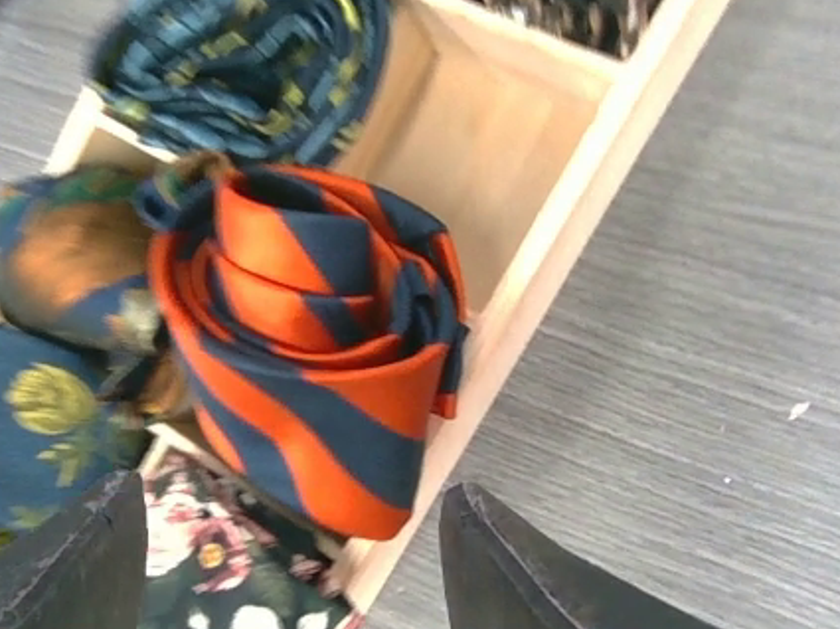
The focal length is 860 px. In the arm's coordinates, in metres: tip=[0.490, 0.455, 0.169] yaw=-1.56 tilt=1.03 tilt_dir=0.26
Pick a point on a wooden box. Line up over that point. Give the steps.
Wooden box: at (512, 117)
Spot straight below the gripper: (393, 497)
Offset right in the picture ≈ 0.022 m
Offset up in the picture ≈ 0.117 m
Picture right, in the arm's axes = (cos(yaw), sin(yaw)) = (cos(-1.56), sin(-1.56)) = (0.011, -1.000)
Picture up, in the arm's axes = (-sin(yaw), cos(yaw)) = (1.000, 0.011)
Move = offset right × picture right + offset up × picture up = 0.022 × (0.011, -1.000) + 0.117 × (1.000, 0.011) = (0.117, -0.021) m
Goal = tip + move = (0.490, 0.455) + (0.117, -0.021) = (0.607, 0.434) m
Distance to move = √(0.117² + (-0.021)²) = 0.119 m
Lined up to begin with (within 0.02 m)? 0.119 ≥ 0.02, so no
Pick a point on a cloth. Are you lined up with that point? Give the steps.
Cloth: at (240, 58)
Spot straight below the gripper: (393, 497)
Offset right in the picture ≈ -0.048 m
Offset up in the picture ≈ 0.126 m
Picture right, in the arm's axes = (cos(yaw), sin(yaw)) = (cos(-1.56), sin(-1.56)) = (0.011, -1.000)
Picture up, in the arm's axes = (-sin(yaw), cos(yaw)) = (1.000, 0.011)
Move = offset right × picture right + offset up × picture up = -0.048 × (0.011, -1.000) + 0.126 × (1.000, 0.011) = (0.125, 0.049) m
Goal = tip + move = (0.490, 0.455) + (0.125, 0.049) = (0.615, 0.504) m
Distance to move = √(0.125² + 0.049²) = 0.134 m
Lined up (within 0.02 m)? 0.134 ≥ 0.02, so no
